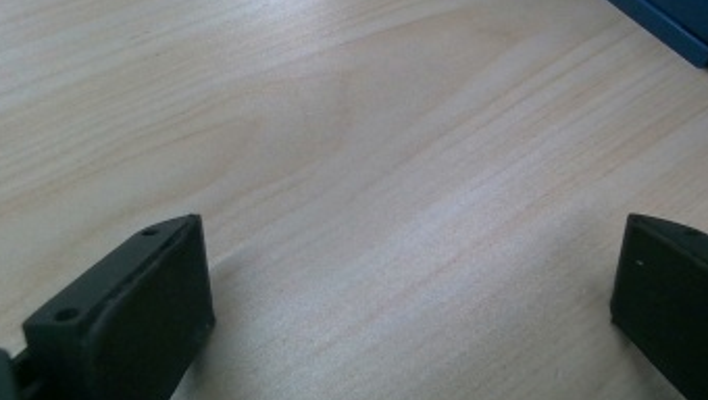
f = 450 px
What distance is the blue holder at (x=692, y=9) from the camera at? Give it in mm.
Answer: 127 mm
Give me the range from the camera to the point at (x=369, y=126). Give it in mm.
Answer: 125 mm
Who's closer to the camera, the point at (x=540, y=48) or the point at (x=498, y=286)?
Answer: the point at (x=498, y=286)
The point at (x=540, y=48) from the blue holder at (x=692, y=9), distance? Give it in mm.
Answer: 42 mm
